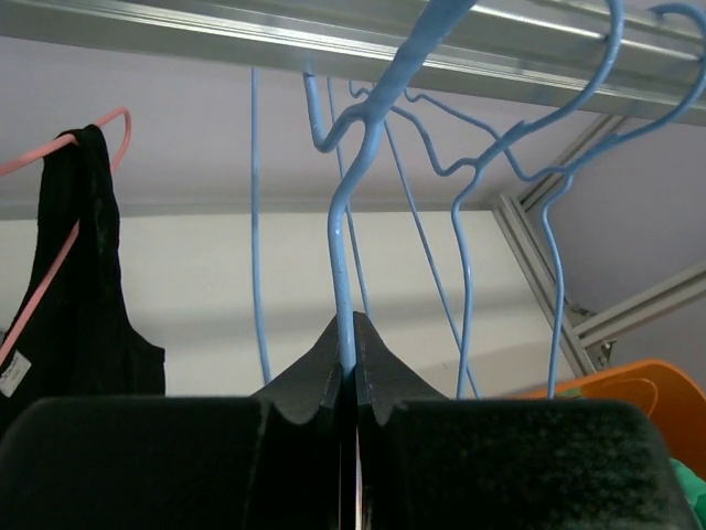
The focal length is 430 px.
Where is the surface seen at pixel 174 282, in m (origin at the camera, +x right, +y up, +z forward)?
(-0.244, -0.014, 0.582)

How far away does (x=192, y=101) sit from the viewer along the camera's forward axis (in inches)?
20.31

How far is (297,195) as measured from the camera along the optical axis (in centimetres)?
72.0

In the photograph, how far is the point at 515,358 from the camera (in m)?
0.711

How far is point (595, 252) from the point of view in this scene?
31.48 inches

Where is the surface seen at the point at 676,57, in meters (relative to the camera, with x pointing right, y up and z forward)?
(0.128, 0.085, 0.170)

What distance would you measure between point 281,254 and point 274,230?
4.6 centimetres

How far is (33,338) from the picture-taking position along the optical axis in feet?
0.821

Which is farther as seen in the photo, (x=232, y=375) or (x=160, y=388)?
(x=232, y=375)

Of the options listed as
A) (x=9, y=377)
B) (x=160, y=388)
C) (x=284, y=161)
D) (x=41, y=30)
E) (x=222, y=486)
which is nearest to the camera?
(x=222, y=486)

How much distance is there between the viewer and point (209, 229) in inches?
25.32

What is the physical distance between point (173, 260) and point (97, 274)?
12.65 inches

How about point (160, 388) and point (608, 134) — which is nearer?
point (160, 388)

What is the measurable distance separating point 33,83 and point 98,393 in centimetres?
34.3

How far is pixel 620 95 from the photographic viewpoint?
0.176 metres

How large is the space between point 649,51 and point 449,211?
67.8 cm

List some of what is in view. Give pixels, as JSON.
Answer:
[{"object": "pink hanger", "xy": [127, 120]}, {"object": "bare blue hanger", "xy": [339, 234]}]

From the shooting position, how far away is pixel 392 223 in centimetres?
77.3
